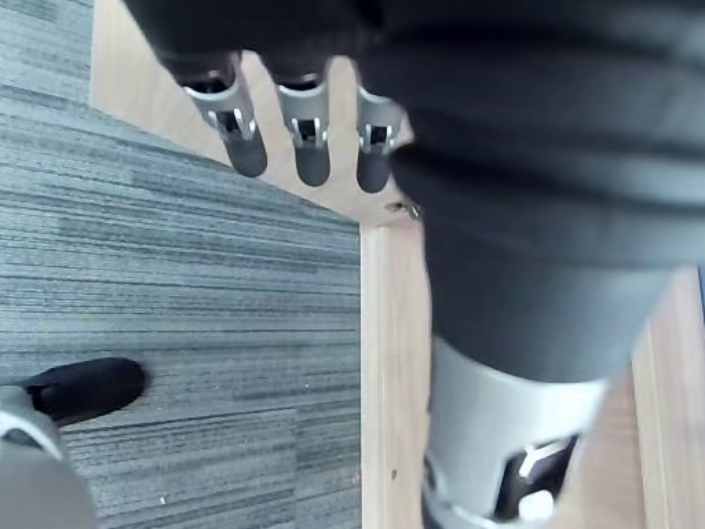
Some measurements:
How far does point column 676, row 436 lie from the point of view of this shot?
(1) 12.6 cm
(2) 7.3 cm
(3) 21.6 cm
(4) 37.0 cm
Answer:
(4)
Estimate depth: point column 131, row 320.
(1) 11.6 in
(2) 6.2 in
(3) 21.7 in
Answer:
(3)
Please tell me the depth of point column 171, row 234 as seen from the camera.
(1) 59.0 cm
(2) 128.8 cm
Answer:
(1)
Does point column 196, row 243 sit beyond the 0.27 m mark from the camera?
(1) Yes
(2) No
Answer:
(1)
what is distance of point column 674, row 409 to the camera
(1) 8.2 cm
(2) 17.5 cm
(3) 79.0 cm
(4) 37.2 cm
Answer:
(4)
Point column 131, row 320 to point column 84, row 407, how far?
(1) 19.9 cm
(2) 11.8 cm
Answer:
(2)
